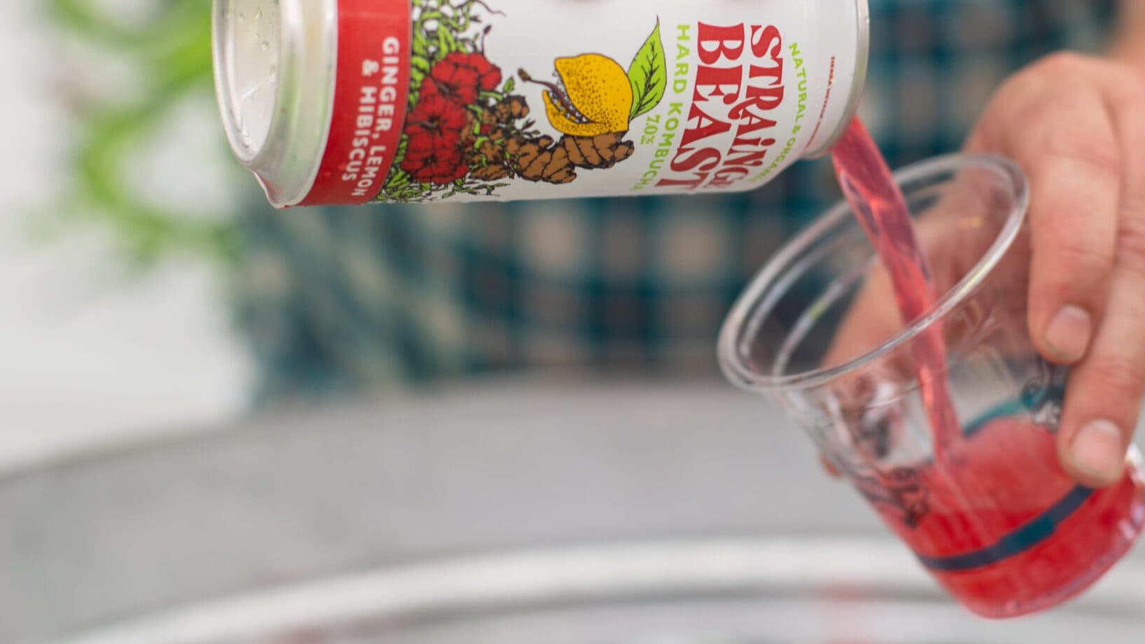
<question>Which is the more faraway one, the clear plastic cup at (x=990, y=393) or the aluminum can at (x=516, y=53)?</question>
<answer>The clear plastic cup.</answer>
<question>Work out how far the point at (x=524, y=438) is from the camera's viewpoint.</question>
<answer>25.1 inches.</answer>
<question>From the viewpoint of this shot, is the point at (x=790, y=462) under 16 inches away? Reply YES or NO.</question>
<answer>NO.</answer>
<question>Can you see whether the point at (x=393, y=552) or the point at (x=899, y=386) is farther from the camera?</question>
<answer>The point at (x=393, y=552).</answer>
